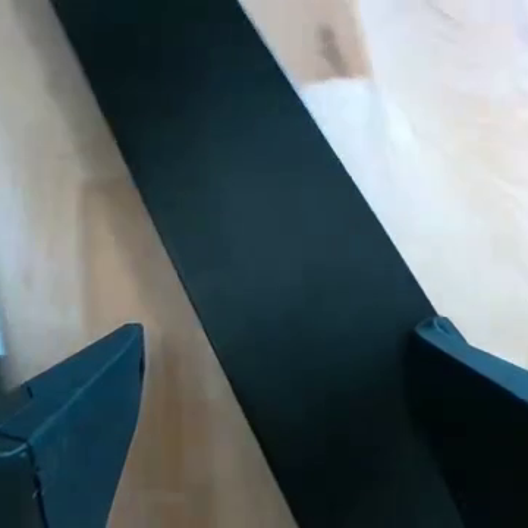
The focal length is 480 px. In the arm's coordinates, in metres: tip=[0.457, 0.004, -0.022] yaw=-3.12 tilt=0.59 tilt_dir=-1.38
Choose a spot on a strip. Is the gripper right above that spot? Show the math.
Strip: at (261, 251)
Going straight down, the gripper lands at: (279, 347)
Offset right in the image ≈ -0.003 m
Offset up in the image ≈ 0.019 m
Image right, in the arm's axes = (cos(yaw), sin(yaw)) = (cos(-3.12), sin(-3.12)) = (-1.000, -0.022)
Image up, in the arm's axes = (-sin(yaw), cos(yaw)) = (0.022, -1.000)
Move = offset right × image right + offset up × image up = -0.003 × (-1.000, -0.022) + 0.019 × (0.022, -1.000) = (0.003, -0.019) m
Goal = tip + move = (0.457, 0.004) + (0.003, -0.019) = (0.460, -0.015) m
Distance to move = √(0.003² + (-0.019)²) = 0.019 m
Lined up (within 0.02 m)? 0.019 < 0.02, so yes
